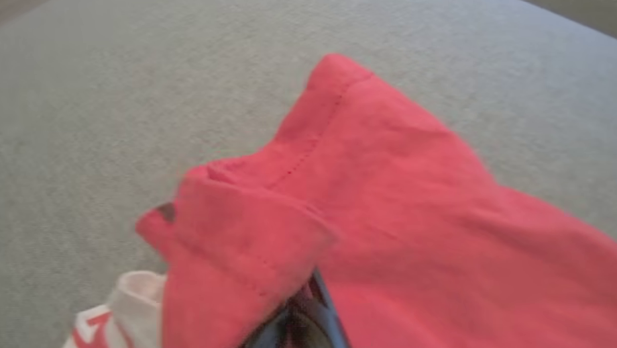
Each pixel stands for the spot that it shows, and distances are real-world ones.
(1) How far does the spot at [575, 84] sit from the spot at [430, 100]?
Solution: I get 8.0 centimetres.
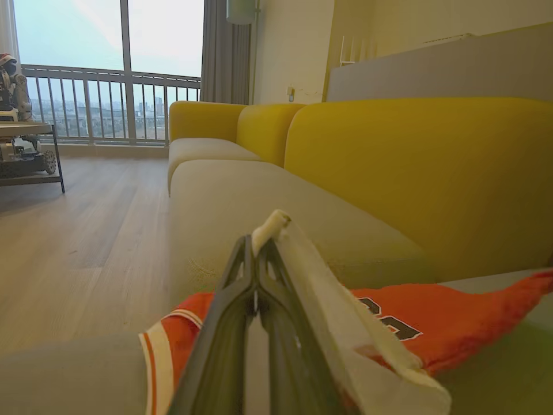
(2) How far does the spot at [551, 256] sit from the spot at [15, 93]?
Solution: I get 312.6 centimetres.
